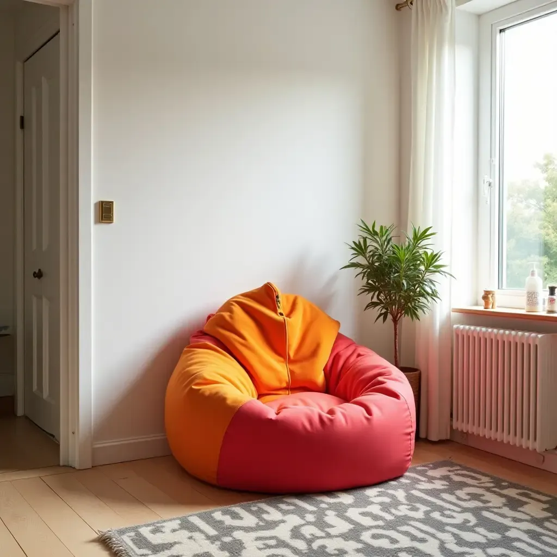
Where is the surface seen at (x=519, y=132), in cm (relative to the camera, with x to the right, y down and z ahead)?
(135, -81, 362)

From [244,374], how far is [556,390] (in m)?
1.53

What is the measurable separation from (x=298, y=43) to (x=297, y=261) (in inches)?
49.1

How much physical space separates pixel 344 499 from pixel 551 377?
1.24 m

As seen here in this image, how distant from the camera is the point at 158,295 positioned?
130 inches

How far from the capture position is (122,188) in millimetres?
3201

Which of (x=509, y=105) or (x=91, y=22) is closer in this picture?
(x=91, y=22)

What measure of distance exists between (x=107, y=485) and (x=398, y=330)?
1.96 metres

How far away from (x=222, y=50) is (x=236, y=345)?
1.57 m

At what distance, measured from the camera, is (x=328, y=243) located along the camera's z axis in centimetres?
381

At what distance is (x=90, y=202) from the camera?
3.10m

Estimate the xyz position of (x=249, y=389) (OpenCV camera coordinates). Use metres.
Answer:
(-0.14, 0.54, 3.17)

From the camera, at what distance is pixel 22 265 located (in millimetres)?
4277

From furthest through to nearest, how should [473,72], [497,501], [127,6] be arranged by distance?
[473,72] > [127,6] > [497,501]

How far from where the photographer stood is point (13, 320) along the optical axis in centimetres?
455

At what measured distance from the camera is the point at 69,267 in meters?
3.13

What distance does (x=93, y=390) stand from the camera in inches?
124

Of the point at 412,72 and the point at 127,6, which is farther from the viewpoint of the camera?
the point at 412,72

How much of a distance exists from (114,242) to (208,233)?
0.50 metres

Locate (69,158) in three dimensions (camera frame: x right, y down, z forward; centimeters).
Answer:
(-101, -58, 312)

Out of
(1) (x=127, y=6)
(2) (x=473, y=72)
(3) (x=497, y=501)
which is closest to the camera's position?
(3) (x=497, y=501)

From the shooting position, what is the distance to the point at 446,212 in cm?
363

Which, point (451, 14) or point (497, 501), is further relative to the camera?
point (451, 14)
